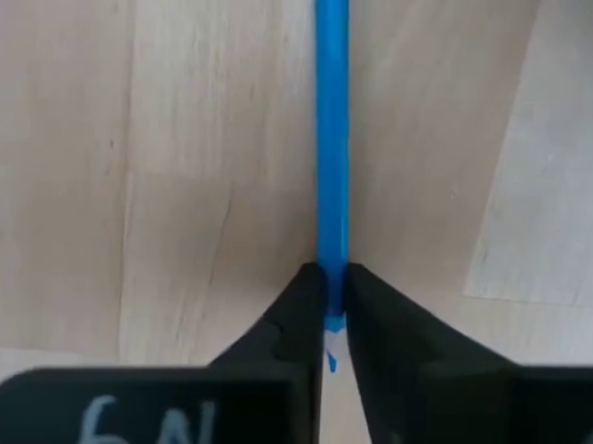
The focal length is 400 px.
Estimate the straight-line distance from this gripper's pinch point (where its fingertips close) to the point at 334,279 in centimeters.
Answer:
1.6

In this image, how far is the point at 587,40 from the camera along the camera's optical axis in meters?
0.086

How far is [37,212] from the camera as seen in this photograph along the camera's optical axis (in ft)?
0.280

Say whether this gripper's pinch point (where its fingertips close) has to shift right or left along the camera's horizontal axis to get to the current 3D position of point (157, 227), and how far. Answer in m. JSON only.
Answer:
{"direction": "left", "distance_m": 0.039}

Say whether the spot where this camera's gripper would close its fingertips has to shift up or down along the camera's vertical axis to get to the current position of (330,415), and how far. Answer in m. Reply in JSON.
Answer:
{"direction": "down", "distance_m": 0.034}

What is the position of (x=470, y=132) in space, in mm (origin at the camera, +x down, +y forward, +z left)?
(-20, 89, -39)

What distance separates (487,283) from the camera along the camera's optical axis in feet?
0.328

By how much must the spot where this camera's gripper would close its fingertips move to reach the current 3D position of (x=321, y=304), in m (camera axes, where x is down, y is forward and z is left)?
(0.000, -0.022, 0.003)

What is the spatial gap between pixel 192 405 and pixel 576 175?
0.324 feet

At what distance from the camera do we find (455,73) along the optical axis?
0.279 ft

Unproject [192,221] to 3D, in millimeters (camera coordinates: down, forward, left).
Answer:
(0, 89, 23)

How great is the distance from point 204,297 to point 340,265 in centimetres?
3.3

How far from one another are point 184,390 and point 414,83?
7.5cm

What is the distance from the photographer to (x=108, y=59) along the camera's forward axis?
78 mm

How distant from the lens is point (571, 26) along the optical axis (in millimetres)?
85

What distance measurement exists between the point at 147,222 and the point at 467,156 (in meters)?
0.073

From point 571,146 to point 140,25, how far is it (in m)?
0.097

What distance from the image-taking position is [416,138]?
8.8 cm

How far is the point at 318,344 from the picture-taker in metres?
0.077

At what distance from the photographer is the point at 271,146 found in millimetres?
85

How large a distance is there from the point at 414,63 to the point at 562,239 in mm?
57

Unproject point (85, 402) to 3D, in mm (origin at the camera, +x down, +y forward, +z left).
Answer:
(16, 35, 19)
